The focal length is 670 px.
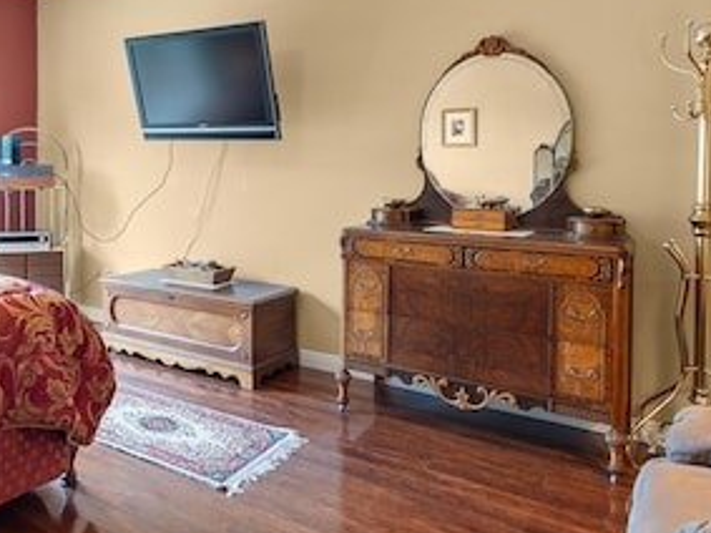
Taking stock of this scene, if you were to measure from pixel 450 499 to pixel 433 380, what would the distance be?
2.24 ft

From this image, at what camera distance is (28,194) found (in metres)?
4.82

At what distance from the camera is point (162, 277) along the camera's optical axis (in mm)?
4155

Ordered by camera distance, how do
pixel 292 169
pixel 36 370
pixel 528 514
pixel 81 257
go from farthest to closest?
pixel 81 257 → pixel 292 169 → pixel 528 514 → pixel 36 370

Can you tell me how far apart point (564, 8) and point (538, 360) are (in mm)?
1664

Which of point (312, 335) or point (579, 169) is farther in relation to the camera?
point (312, 335)

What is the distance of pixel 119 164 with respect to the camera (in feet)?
15.3

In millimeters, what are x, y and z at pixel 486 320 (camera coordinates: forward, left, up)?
(3278, -537, -221)

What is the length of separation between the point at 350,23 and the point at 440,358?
1.91 meters

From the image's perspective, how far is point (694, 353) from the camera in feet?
10.4

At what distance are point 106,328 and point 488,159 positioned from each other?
2526 mm

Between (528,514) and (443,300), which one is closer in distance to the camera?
(528,514)

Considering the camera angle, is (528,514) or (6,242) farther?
(6,242)

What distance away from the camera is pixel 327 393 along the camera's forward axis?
382 centimetres

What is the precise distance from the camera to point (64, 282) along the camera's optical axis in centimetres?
457

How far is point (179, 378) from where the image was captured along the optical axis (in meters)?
3.86

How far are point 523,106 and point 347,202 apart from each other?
1.06m

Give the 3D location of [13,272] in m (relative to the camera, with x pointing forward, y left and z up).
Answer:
(4.24, 2.36, -0.06)

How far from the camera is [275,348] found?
13.0 feet

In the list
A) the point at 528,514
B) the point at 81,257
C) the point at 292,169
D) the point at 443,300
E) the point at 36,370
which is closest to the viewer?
the point at 36,370

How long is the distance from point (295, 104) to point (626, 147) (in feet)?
5.70

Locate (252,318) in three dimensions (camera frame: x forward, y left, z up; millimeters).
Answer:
(3724, 591, -279)

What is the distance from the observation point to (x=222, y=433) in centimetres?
315
